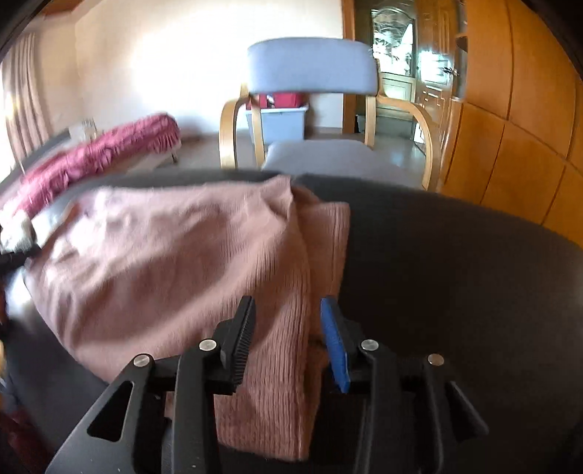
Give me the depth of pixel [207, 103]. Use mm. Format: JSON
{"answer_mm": 2100}
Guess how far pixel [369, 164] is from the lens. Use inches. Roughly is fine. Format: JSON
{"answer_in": 23}
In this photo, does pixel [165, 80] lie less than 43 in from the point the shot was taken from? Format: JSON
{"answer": false}
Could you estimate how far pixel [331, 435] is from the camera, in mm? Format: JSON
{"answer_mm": 104}
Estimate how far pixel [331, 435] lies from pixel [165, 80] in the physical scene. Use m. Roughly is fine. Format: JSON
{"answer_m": 3.01}
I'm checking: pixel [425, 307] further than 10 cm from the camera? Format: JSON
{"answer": true}
